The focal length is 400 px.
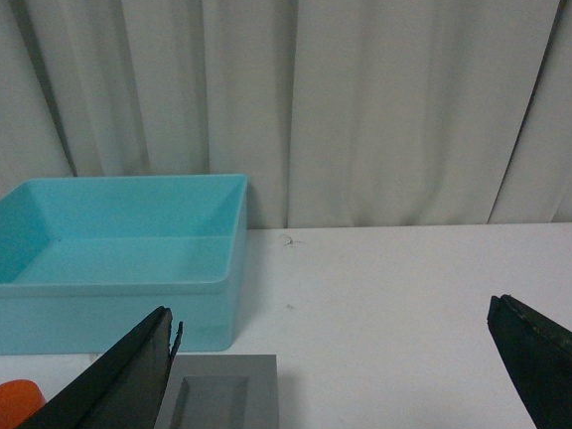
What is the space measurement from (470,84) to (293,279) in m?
0.334

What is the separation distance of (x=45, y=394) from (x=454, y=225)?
0.576m

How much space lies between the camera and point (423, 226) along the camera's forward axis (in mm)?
622

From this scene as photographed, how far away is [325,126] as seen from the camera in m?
0.526

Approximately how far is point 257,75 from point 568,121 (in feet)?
1.343

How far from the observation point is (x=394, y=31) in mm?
472

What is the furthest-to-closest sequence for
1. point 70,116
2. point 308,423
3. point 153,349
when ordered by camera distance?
point 70,116 → point 308,423 → point 153,349

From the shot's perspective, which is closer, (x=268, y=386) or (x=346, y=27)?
(x=268, y=386)

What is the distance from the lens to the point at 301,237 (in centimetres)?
59.7

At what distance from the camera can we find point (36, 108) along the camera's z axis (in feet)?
1.680

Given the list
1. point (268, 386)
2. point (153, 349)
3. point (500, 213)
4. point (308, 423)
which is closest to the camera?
point (153, 349)

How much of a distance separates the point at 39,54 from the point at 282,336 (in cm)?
46.9

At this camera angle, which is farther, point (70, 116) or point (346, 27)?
point (70, 116)

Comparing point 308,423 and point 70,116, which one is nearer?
point 308,423

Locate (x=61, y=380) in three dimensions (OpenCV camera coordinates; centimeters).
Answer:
(-22.2, 16.5, 38.3)

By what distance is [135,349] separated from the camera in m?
0.080

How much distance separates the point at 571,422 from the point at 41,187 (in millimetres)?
634

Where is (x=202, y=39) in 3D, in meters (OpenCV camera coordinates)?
(-0.101, -0.211, 0.478)

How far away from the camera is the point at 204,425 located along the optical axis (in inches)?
10.82

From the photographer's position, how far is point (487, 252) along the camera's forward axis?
1.837 ft

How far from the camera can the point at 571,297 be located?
48.0cm

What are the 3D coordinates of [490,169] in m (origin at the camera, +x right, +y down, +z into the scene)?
(0.293, -0.065, 0.566)

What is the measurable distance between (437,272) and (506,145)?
0.663 feet
